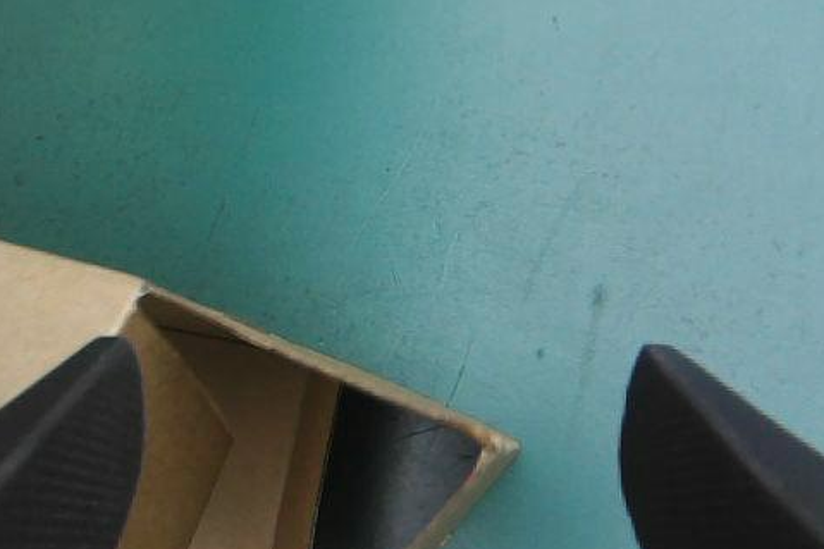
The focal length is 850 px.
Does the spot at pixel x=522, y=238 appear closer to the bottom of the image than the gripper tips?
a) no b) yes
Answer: a
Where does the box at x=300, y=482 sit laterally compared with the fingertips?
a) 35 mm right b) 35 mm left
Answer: b
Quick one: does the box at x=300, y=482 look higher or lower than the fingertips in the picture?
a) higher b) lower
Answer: b
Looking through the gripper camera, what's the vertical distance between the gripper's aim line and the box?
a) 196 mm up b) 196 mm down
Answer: b
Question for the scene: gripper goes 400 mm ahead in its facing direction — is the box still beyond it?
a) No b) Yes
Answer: a
